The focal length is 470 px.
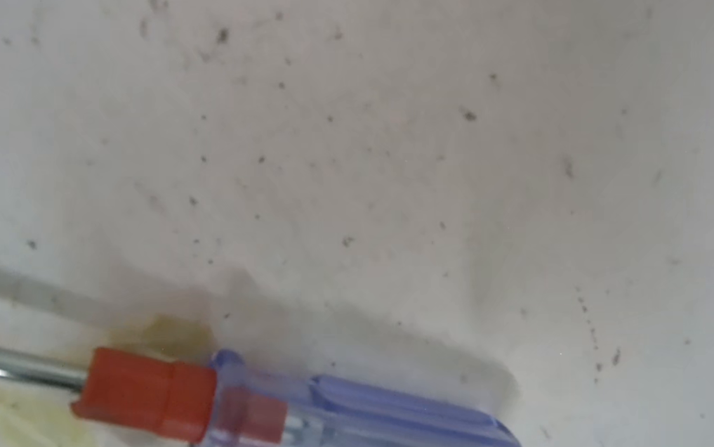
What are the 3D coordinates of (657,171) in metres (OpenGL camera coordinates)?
(0.072, 0.012, -0.121)

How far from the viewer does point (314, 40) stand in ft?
0.278

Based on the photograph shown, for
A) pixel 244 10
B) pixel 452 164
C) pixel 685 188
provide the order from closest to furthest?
pixel 244 10
pixel 452 164
pixel 685 188

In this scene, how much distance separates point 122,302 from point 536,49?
9.5 cm

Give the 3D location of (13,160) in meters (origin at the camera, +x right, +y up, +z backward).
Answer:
(-0.058, 0.010, -0.074)

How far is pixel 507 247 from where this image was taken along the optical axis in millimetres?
114

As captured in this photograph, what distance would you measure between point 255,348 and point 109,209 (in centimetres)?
4.0

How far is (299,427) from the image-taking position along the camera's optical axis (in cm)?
9.0

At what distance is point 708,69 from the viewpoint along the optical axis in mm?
116

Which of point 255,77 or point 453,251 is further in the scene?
point 453,251

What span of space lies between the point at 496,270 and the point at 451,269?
12 millimetres

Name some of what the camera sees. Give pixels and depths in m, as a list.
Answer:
- screwdriver (349, 430): 0.094 m
- pink desktop (378, 36): 0.088 m

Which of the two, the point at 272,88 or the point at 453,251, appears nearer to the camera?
the point at 272,88

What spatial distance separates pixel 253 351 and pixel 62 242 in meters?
0.043

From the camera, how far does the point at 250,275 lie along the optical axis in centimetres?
9.5

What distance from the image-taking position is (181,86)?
7.9cm

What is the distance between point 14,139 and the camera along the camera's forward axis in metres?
0.073

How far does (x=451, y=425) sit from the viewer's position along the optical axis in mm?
112
